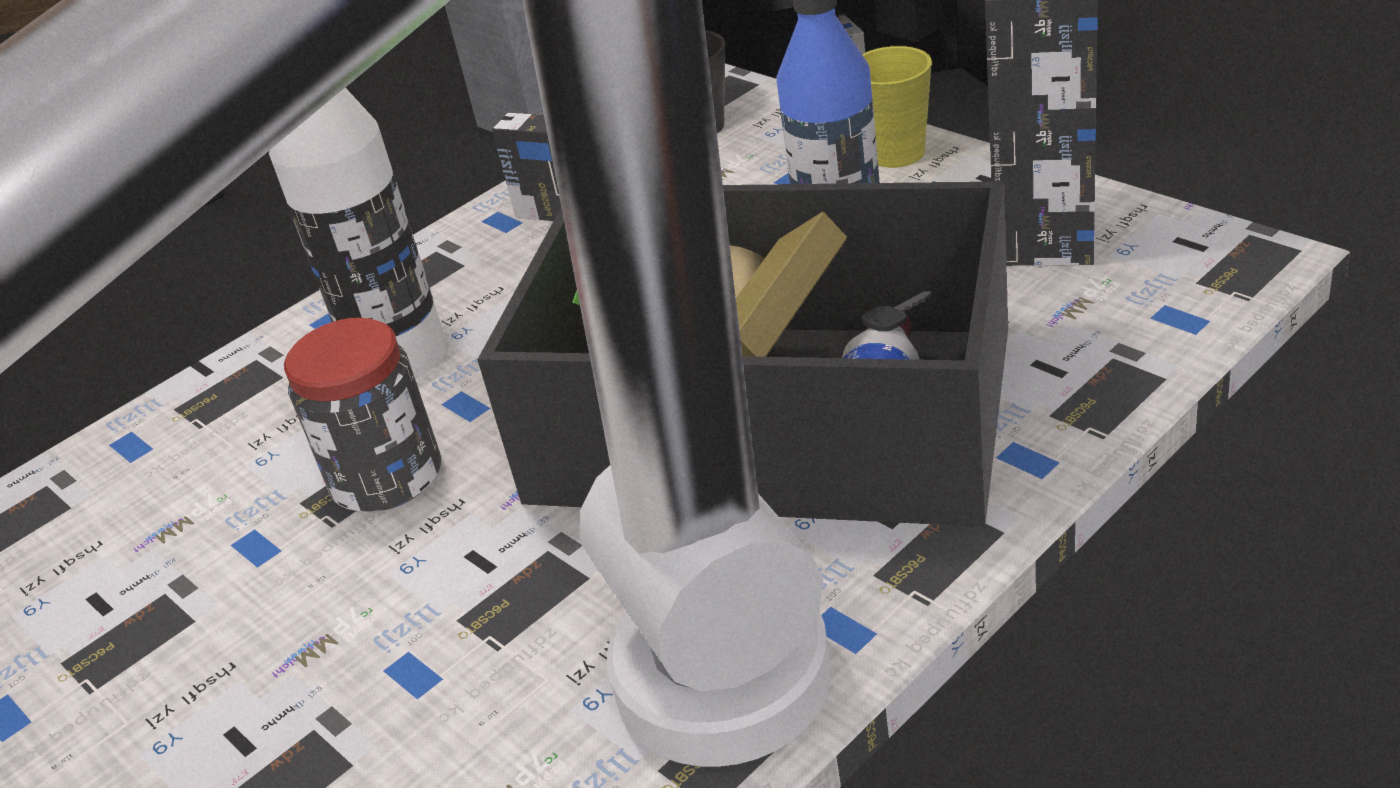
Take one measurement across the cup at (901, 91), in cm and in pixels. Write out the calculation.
True size: about 9.8 cm
Edges: (895, 46), (911, 163)
Size in pixels = sqrt((911 - 895)^2 + (163 - 46)^2) = 118 px
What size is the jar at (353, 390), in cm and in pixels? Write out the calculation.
True size: about 12.7 cm
Edges: (327, 324), (399, 504)
Size in pixels = sqrt((399 - 327)^2 + (504 - 324)^2) = 194 px
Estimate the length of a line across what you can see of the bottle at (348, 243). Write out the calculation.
True size: about 7.4 cm
Edges: (308, 259), (408, 222)
Size in pixels = sqrt((408 - 308)^2 + (259 - 222)^2) = 107 px
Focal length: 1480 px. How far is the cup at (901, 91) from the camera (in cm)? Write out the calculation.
Depth = focal length * true size / size in pixels = 1480 * 9.8 / 118 = 122.9 cm
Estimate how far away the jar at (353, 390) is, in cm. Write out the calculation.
Depth = focal length * true size / size in pixels = 1480 * 12.7 / 194 = 96.9 cm
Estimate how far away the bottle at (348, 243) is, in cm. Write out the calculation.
Depth = focal length * true size / size in pixels = 1480 * 7.4 / 107 = 102.4 cm
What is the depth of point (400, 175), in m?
2.834
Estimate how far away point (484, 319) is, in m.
1.152
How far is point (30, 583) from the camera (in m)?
0.985
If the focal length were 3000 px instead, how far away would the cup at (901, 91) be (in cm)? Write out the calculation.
Depth = focal length * true size / size in pixels = 3000 * 9.8 / 118 = 249.2 cm
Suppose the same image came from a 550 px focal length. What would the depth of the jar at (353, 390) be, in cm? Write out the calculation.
Depth = focal length * true size / size in pixels = 550 * 12.7 / 194 = 36.0 cm
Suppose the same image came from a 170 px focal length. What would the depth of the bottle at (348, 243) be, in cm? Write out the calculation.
Depth = focal length * true size / size in pixels = 170 * 7.4 / 107 = 11.8 cm
